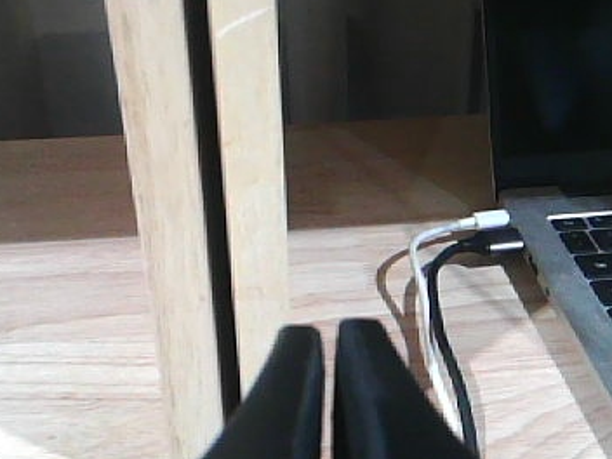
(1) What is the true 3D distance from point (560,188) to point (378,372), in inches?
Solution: 14.5 inches
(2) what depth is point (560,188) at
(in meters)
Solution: 0.444 meters
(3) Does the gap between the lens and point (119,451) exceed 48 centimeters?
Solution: no
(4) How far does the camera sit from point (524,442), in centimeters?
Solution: 31.9 centimeters
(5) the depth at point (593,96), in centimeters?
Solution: 43.9 centimeters
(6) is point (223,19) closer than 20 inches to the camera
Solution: yes
